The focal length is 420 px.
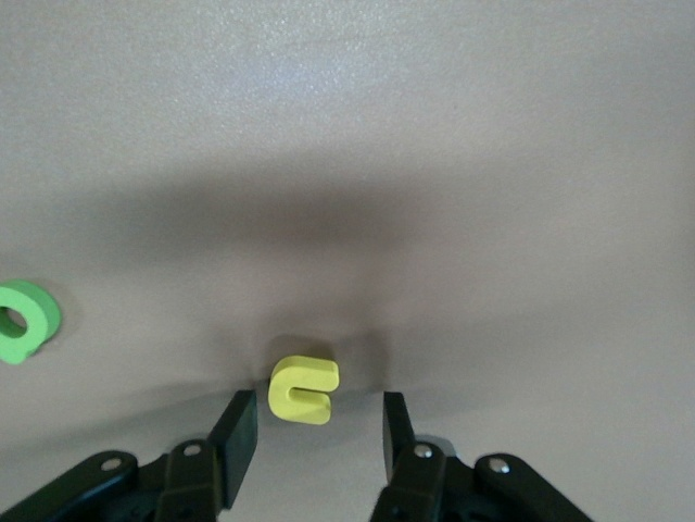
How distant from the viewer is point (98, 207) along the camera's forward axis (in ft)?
0.440

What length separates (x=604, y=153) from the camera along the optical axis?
0.465 ft

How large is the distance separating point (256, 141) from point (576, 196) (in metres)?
0.110

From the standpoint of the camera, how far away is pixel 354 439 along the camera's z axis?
16.7 centimetres

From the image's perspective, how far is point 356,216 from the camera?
5.57 inches

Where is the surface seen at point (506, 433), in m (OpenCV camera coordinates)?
(0.064, 0.070, 0.172)

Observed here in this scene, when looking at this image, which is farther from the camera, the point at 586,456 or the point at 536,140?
the point at 586,456

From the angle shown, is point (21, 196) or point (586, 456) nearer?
point (21, 196)

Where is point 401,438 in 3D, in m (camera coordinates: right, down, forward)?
(0.015, 0.052, 0.124)

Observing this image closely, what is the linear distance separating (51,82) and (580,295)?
0.621 feet

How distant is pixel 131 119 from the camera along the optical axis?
12.8 cm

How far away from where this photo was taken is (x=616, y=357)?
0.542 ft

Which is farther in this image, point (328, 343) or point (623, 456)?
point (623, 456)

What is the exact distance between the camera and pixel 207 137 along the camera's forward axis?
13.1 centimetres

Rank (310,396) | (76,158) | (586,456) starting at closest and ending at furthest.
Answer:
(76,158)
(310,396)
(586,456)

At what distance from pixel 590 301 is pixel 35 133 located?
19.6 centimetres

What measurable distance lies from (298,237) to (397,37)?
0.228 feet

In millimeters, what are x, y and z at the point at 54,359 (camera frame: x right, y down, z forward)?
(-105, 34, 148)

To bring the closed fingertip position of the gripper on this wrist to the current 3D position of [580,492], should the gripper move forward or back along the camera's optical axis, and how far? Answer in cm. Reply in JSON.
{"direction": "forward", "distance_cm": 2.0}

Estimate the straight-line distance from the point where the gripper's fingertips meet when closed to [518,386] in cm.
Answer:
7.8

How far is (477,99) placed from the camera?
13.4cm

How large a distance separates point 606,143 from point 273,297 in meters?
0.125

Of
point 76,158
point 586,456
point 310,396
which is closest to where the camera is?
point 76,158

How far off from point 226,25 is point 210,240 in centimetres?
6.6

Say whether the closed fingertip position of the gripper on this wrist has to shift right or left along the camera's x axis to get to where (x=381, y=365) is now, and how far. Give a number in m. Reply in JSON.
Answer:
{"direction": "right", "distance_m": 0.023}

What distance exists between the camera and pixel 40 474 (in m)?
0.161

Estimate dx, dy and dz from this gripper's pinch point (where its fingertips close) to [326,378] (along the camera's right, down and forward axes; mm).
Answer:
(2, -18, -14)
